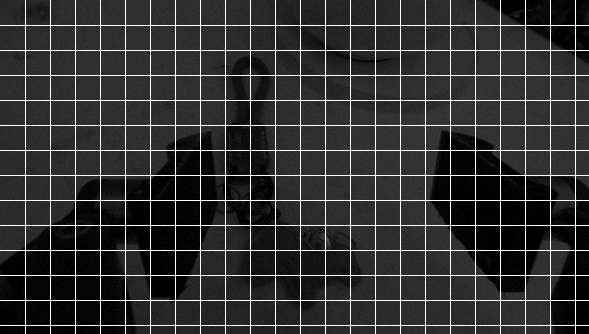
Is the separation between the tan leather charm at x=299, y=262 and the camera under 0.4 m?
Yes.
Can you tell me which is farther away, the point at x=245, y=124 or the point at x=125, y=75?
The point at x=125, y=75.
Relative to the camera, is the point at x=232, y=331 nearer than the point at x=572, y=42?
Yes.
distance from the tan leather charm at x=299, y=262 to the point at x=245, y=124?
Approximately 0.086 m.
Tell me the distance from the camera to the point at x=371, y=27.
Approximately 0.196 m.
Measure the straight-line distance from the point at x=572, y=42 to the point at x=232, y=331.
Approximately 1.925 m.
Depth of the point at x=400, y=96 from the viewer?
Approximately 0.226 m.
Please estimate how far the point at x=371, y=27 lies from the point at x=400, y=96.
Approximately 0.053 m.
